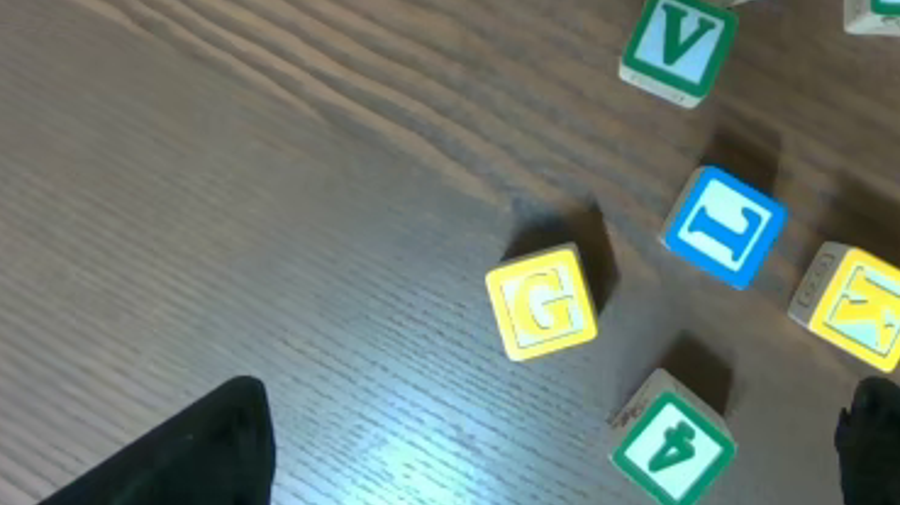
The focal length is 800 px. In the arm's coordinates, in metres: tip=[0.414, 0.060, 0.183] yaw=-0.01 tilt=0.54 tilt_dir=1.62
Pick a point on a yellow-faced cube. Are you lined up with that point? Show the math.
Yellow-faced cube: pixel (540, 298)
Spot straight below the gripper: (563, 292)
Offset right in the image ≈ -0.008 m
Offset up in the image ≈ -0.002 m
Image right, in the arm's axes = (cos(yaw), sin(yaw)) = (cos(-0.01), sin(-0.01)) = (1.000, -0.010)
Image up, in the arm's axes = (-sin(yaw), cos(yaw)) = (0.010, 1.000)
Move = offset right · image right + offset up · image up = -0.008 · (1.000, -0.010) + (-0.002) · (0.010, 1.000) = (-0.008, -0.002) m
New position = tip + move = (0.414, 0.060) + (-0.008, -0.002) = (0.406, 0.058) m
Distance to move = √((-0.008)² + (-0.002)²) = 0.008 m
Lined up (within 0.02 m)? 0.008 < 0.02, so yes
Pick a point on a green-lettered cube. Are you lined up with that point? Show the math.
Green-lettered cube: pixel (676, 50)
Spot straight below the gripper: (563, 292)
Offset right in the image ≈ 0.036 m
Offset up in the image ≈ 0.078 m
Image right, in the arm's axes = (cos(yaw), sin(yaw)) = (cos(-0.01), sin(-0.01)) = (1.000, -0.010)
Image up, in the arm's axes = (-sin(yaw), cos(yaw)) = (0.010, 1.000)
Move = offset right · image right + offset up · image up = 0.036 · (1.000, -0.010) + 0.078 · (0.010, 1.000) = (0.037, 0.078) m
New position = tip + move = (0.414, 0.060) + (0.037, 0.078) = (0.451, 0.138) m
Distance to move = √(0.037² + 0.078²) = 0.086 m
Lined up (within 0.02 m)? 0.086 ≥ 0.02, so no
